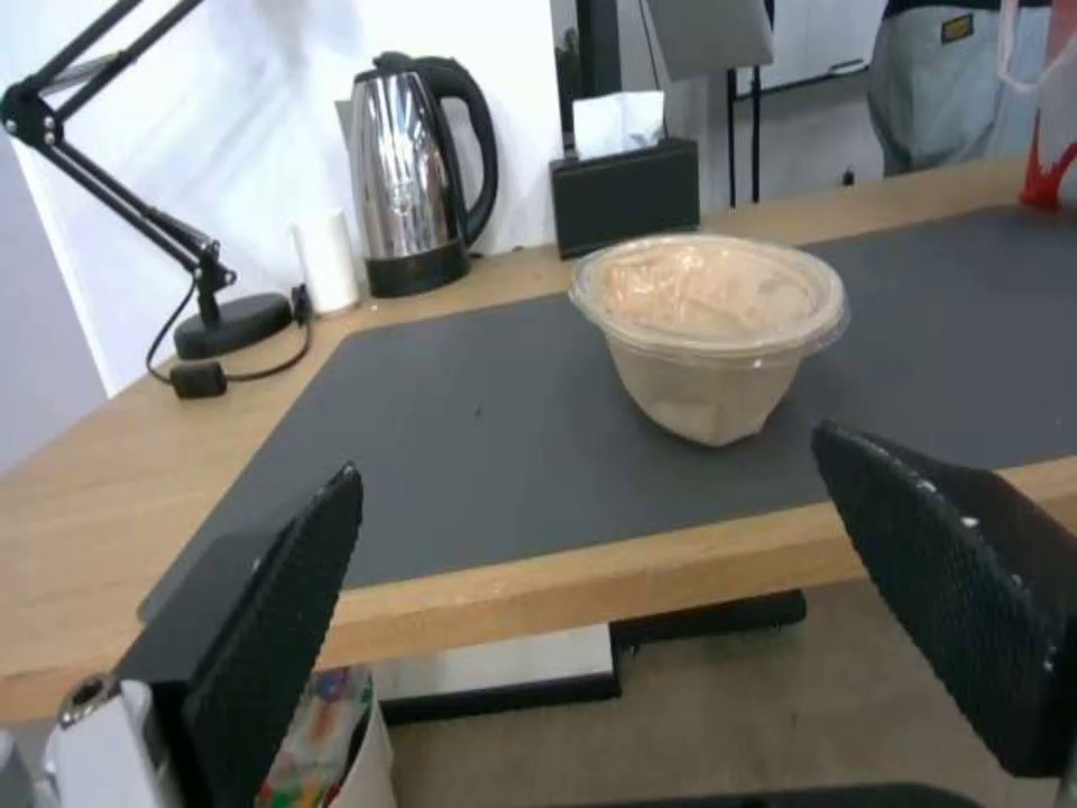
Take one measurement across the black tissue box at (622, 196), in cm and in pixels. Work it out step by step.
True size ≈ 19.8 cm
Edges: (554, 210), (698, 181)
Size in pixels = sqrt((698 - 554)^2 + (210 - 181)^2) = 147 px
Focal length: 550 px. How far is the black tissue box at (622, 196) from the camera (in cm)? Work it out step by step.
Distance from the camera = focal length * true size / size in pixels = 550 * 19.8 / 147 = 74.1 cm
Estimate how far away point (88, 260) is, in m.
0.878
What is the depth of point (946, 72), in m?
1.074
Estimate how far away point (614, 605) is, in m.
0.256
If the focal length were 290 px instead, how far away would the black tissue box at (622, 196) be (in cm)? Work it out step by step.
Distance from the camera = focal length * true size / size in pixels = 290 * 19.8 / 147 = 39.1 cm
